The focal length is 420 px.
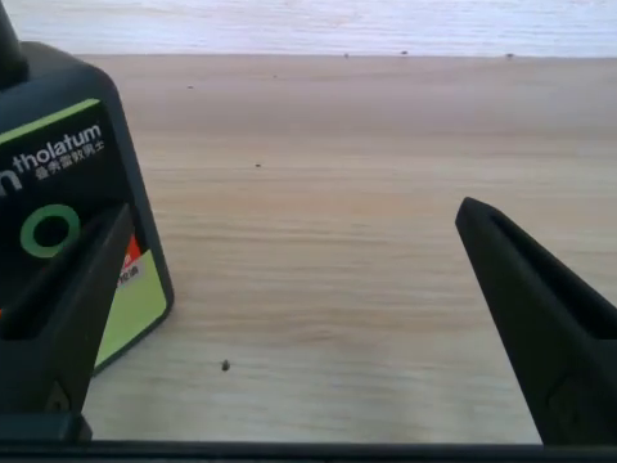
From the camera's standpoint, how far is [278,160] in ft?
0.78

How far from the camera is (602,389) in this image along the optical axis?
0.239 feet

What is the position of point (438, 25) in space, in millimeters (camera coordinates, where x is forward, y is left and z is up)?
(322, -96, 154)

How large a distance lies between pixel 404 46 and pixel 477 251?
0.27m

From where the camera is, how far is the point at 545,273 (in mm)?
96

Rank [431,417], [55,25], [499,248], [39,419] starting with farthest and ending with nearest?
1. [55,25]
2. [431,417]
3. [499,248]
4. [39,419]

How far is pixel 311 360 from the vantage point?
0.494 ft

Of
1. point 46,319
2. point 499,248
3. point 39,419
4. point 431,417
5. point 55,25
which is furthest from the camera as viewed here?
point 55,25

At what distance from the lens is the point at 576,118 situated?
28.3 centimetres

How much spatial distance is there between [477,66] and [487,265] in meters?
0.28

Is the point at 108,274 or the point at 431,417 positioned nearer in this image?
the point at 108,274

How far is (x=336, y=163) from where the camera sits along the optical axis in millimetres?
236

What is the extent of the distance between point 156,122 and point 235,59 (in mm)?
106

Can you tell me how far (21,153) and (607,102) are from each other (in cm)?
34.6

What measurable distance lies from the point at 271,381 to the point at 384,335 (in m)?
0.05

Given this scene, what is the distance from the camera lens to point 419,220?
207 mm

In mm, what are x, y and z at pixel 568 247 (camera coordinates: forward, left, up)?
(199, -116, -7)

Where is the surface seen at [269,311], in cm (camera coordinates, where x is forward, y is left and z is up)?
(16.5, 1.6, -3.2)

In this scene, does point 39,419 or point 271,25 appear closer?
point 39,419

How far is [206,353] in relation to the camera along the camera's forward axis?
0.493 feet

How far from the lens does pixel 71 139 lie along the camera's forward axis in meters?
0.10

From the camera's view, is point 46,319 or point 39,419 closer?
point 39,419

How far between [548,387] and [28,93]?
5.08 inches
